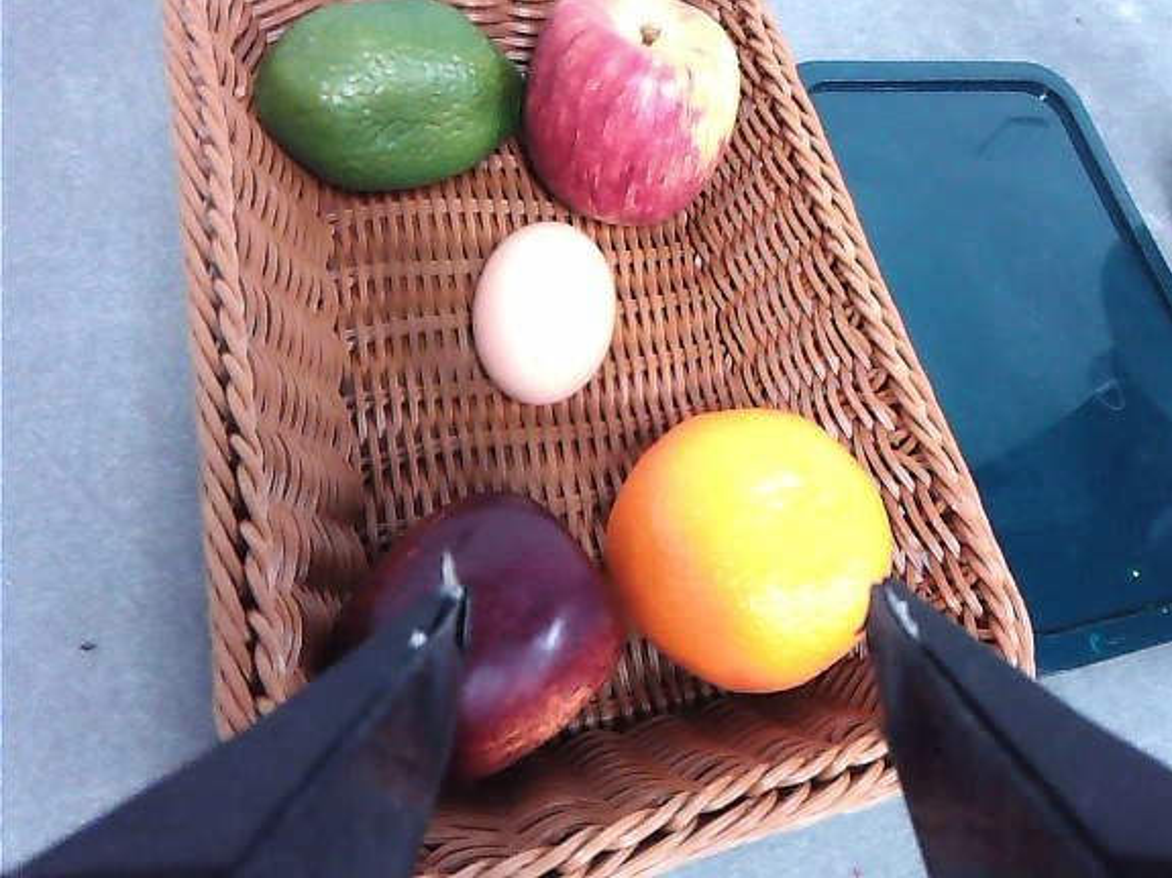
Would you mind estimating how wide the egg is?
Options: 9.1 centimetres | 42.2 centimetres | 4.2 centimetres | 19.6 centimetres
-> 4.2 centimetres
Depth check: which is nearer the camera, the apple or the basket?
Options: the basket | the apple
-> the basket
